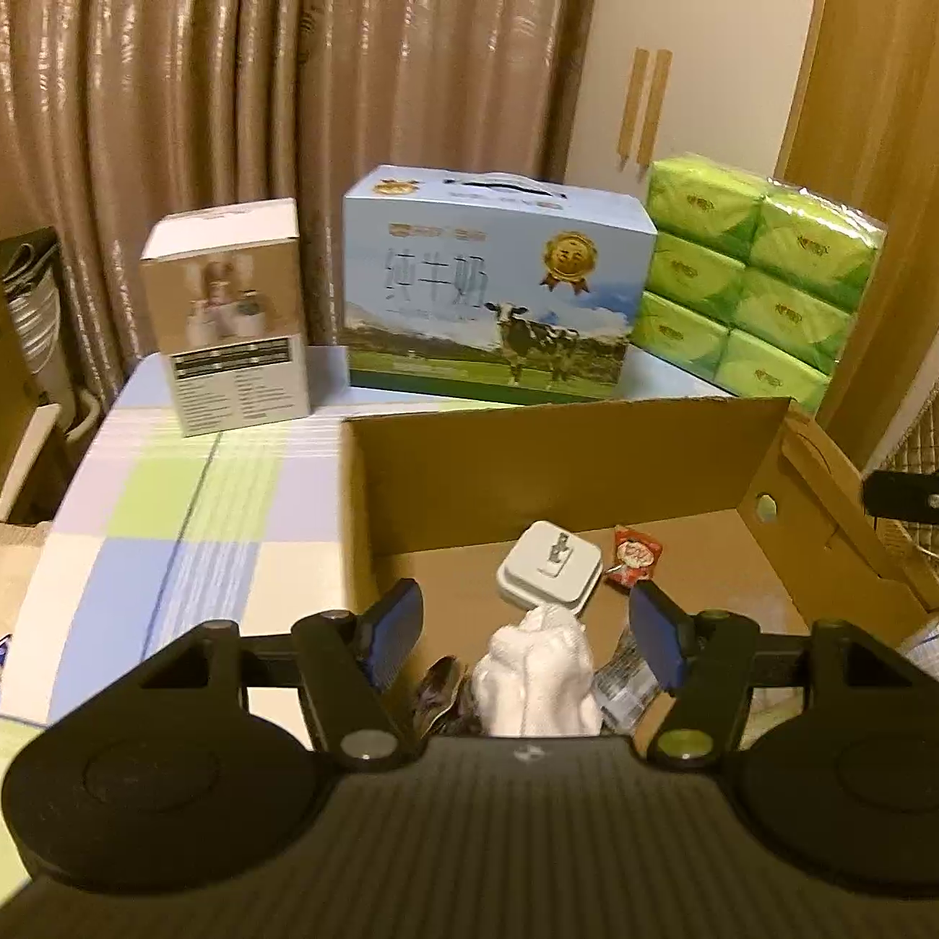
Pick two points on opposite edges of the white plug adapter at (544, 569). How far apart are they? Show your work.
Real span: about 6.3 cm
Edges: (508, 552), (591, 592)
Span in pixels = sqrt((591 - 508)^2 + (592 - 552)^2) = 92 px
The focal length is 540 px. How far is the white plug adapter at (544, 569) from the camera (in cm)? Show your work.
Depth = focal length * real span / span in pixels = 540 * 6.3 / 92 = 37.0 cm
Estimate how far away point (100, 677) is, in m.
0.259
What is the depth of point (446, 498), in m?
0.360
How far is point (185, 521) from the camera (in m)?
0.373
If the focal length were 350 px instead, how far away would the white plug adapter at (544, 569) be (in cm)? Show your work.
Depth = focal length * real span / span in pixels = 350 * 6.3 / 92 = 24.0 cm
